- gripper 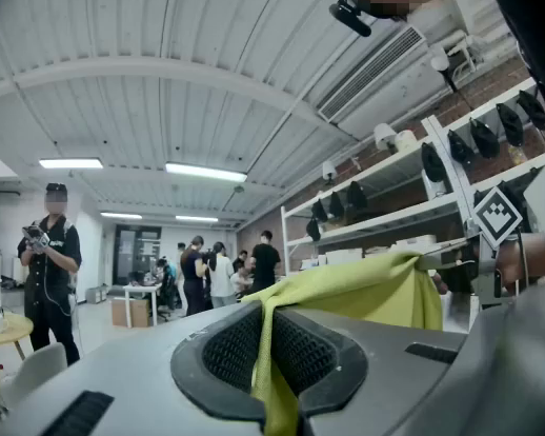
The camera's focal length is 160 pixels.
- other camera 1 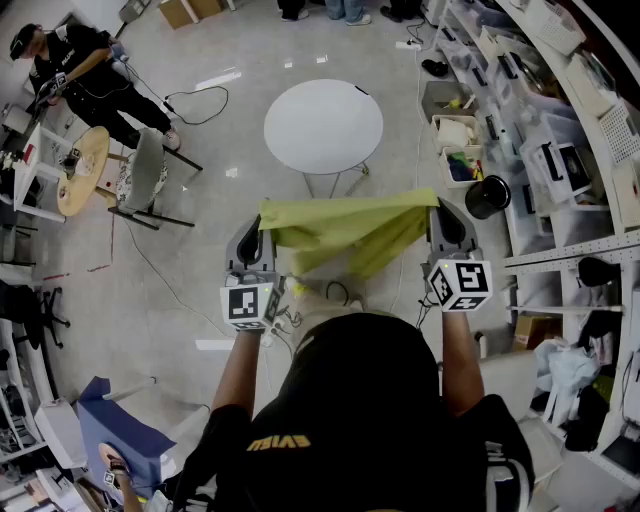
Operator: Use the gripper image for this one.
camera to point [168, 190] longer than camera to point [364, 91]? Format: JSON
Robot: {"result": true}
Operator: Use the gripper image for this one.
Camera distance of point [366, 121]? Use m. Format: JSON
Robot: {"result_m": 1.52}
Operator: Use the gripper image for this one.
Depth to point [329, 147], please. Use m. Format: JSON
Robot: {"result_m": 2.48}
